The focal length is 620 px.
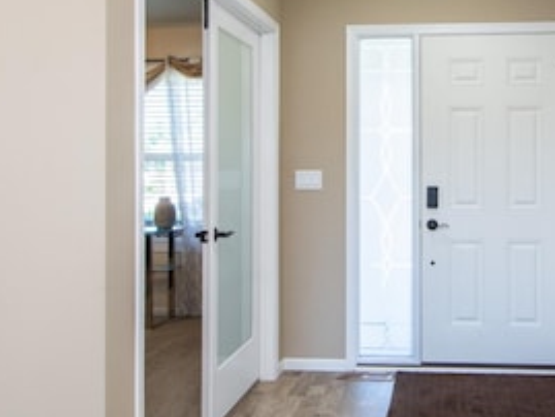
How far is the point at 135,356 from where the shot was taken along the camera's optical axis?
7.41 ft

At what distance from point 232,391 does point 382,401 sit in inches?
31.4

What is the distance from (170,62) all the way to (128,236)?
3419mm

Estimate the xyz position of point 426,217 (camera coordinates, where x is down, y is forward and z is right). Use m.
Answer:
(0.06, 3.84, 0.94)

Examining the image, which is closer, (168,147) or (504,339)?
(504,339)

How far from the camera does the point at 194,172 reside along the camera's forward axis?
17.6 feet

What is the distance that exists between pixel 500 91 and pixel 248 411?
91.1 inches

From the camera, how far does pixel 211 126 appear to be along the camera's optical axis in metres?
3.04

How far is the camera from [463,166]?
3738 millimetres

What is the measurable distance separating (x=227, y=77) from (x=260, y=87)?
1.76ft

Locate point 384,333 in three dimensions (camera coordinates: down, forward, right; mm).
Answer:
(800, 4056, 708)

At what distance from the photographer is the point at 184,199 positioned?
5.44 meters

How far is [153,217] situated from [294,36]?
2.19 m

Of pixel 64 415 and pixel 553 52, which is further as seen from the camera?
pixel 553 52

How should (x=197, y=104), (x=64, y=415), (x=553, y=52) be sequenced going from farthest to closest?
(x=197, y=104)
(x=553, y=52)
(x=64, y=415)

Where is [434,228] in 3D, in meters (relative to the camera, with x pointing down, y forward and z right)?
(0.12, 3.82, 0.99)

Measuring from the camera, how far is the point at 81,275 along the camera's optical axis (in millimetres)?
1996

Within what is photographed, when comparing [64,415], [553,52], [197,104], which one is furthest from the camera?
[197,104]

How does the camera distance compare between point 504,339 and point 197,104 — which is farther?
point 197,104

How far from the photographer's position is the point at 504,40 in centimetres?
360

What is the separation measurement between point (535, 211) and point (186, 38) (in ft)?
10.6

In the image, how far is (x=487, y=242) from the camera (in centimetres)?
374

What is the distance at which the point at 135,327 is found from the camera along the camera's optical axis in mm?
2251
